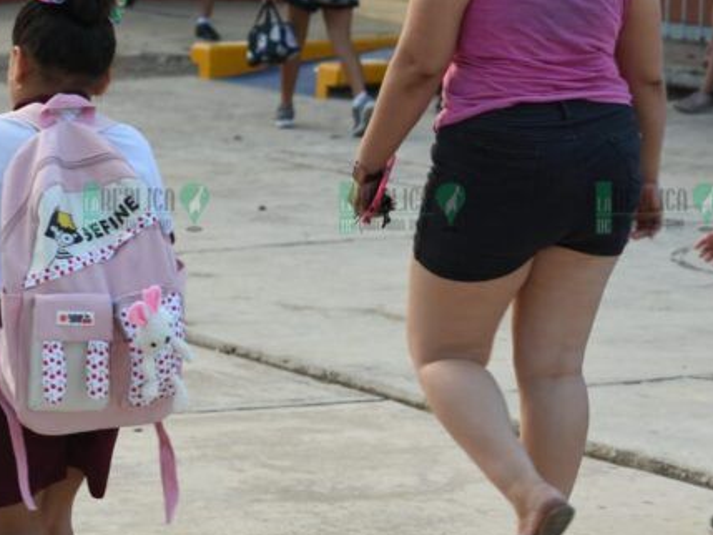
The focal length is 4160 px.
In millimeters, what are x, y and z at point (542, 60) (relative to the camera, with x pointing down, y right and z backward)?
(-441, 397, -8856)

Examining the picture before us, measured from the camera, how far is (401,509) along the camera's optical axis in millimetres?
10296

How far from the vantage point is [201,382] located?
41.3 feet

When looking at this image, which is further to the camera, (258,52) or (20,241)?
(258,52)

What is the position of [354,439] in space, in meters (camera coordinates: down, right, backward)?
(0.47, 0.00, -11.50)

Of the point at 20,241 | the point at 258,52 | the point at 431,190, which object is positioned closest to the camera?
the point at 20,241

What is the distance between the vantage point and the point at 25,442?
24.1ft

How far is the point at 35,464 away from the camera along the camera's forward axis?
7368 millimetres

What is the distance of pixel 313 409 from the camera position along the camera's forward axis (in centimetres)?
1209

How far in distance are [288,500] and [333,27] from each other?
40.8 feet

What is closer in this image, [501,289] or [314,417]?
[501,289]

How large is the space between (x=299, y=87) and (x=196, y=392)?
13162 millimetres

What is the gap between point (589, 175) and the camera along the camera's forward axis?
8856 mm

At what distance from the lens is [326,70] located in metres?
24.5

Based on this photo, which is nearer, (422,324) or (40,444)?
(40,444)

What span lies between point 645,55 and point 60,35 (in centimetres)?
215

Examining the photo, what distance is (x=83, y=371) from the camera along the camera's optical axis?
7144 millimetres

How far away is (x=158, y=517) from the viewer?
32.8 ft

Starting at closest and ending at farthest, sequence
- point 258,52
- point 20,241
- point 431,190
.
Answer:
point 20,241
point 431,190
point 258,52

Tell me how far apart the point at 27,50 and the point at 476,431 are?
1920 millimetres

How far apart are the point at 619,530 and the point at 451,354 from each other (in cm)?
112

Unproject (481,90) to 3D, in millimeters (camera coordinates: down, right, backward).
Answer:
(-377, 265, -8850)

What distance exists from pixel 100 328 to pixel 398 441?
14.4ft
